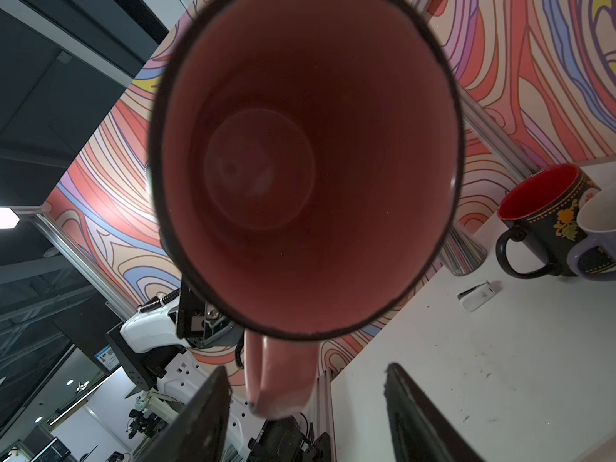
Operator: How far into the scene is the spot at pixel x=157, y=354, counting from the camera? In inches, please. Just the number.
Robot: 17.0
Operator: quick check: the spot at pixel x=513, y=106 or the handle at x=278, y=380 closer to cam?
Robot: handle at x=278, y=380
Operator: How much further away from here is the spot at pixel x=53, y=78 than the spot at pixel x=384, y=371? In inches, please. Just the number.
Robot: 72.6
Operator: what's the real distance the spot at pixel x=479, y=116 to the handle at x=278, y=380
In inches, please. Just the number.
Robot: 31.9
